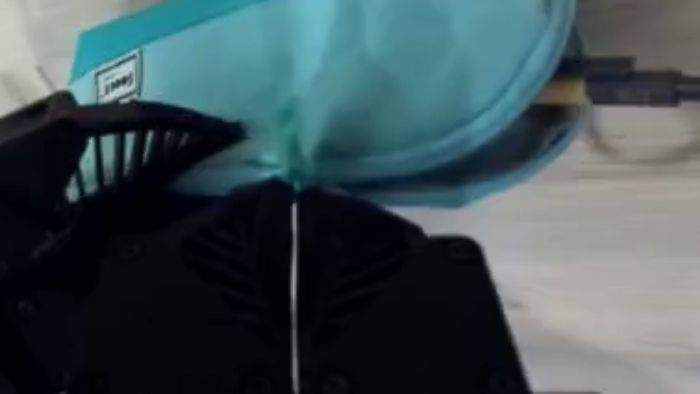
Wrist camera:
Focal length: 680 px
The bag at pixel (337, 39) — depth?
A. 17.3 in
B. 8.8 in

B

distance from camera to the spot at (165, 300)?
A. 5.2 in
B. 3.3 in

A

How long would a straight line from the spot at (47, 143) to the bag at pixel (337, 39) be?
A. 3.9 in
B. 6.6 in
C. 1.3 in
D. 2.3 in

A

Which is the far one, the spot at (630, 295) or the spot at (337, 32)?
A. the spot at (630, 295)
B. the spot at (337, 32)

A

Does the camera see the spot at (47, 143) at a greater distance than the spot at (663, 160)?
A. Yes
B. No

B

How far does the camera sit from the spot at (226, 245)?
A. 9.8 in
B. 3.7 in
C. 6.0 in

C

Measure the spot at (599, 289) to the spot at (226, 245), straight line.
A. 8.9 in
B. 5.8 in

A

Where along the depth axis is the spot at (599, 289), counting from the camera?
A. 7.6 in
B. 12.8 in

B

